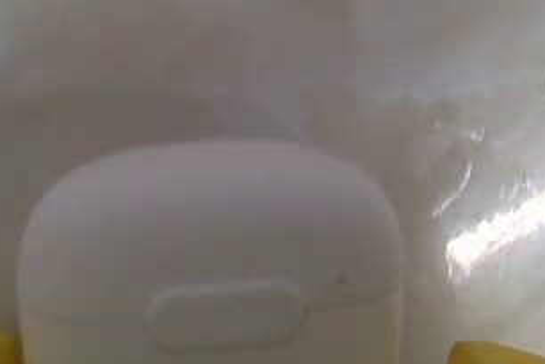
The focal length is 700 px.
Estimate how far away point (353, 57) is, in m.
0.094
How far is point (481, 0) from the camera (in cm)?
9.5
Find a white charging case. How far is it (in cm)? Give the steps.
Position in the image: (211, 309)
Edges: (24, 343), (400, 307)
Size in the image = sqrt((400 - 24)**2 + (343 - 307)**2) = 378 px
True size ~ 4.3 cm
Distance from the camera = focal length * true size / size in the image = 700 * 4.3 / 378 = 8.0 cm
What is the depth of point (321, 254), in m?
0.076
